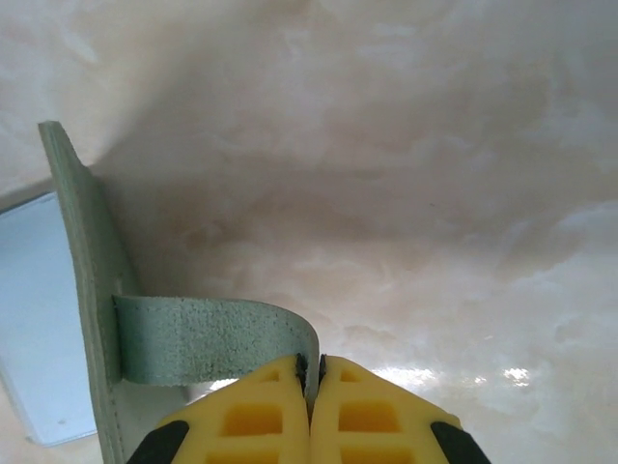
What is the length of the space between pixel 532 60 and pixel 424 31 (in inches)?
1.35

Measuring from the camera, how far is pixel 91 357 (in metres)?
0.10

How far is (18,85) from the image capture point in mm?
152

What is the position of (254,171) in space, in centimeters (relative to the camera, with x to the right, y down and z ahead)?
(-2.0, -2.4, 13.9)

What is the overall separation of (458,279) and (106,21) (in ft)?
0.52

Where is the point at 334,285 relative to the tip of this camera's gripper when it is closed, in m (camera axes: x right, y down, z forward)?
(0.009, -0.017, 0.047)

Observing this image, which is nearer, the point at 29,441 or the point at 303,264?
the point at 303,264

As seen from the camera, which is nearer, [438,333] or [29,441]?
[438,333]

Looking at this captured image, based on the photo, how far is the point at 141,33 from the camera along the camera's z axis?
13.9 centimetres

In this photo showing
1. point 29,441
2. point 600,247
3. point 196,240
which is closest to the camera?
point 600,247

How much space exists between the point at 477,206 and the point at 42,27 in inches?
6.91

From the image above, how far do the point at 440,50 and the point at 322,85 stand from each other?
3.9cm

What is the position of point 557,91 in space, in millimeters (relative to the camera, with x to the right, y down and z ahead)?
(77, -45, 116)

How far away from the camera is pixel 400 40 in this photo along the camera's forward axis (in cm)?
12.2

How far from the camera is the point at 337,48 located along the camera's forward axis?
0.415 ft

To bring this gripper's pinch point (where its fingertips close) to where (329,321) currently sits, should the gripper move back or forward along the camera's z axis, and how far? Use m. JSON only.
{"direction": "forward", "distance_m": 0.050}

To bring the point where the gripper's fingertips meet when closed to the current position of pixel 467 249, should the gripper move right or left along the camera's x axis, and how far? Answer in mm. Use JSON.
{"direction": "right", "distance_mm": 53}

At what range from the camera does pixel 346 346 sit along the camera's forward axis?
143mm

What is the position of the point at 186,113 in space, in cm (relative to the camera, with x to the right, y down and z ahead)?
(-4.5, -4.5, 14.0)

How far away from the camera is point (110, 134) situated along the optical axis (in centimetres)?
14.8

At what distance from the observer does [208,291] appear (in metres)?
0.15

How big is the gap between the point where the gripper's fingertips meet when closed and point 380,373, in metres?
0.06

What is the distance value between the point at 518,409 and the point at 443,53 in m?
0.12

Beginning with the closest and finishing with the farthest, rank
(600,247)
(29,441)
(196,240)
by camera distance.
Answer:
(600,247) → (196,240) → (29,441)

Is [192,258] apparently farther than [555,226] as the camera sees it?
Yes

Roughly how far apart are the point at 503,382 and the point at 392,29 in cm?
12.7

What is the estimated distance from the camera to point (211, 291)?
15.1 cm
